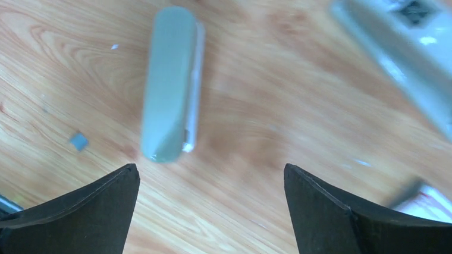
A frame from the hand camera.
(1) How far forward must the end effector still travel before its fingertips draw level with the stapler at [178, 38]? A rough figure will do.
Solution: About 0.08 meters
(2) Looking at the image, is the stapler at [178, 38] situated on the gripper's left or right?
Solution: Left
